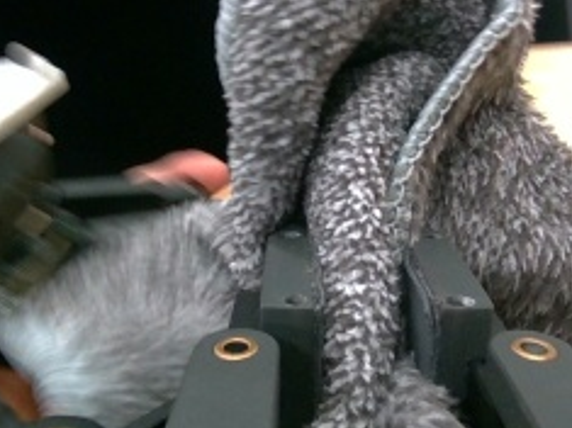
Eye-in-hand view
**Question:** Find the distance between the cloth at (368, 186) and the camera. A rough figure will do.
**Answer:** Roughly 9 centimeters

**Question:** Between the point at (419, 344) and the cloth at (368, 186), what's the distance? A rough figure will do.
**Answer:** Roughly 3 centimeters

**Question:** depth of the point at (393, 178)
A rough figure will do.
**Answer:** Roughly 9 centimeters

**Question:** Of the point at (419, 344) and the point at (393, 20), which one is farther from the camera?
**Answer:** The point at (393, 20)

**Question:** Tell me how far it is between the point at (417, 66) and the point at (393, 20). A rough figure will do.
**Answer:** Roughly 1 centimeter

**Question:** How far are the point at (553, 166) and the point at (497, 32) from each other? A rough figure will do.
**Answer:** Roughly 3 centimeters

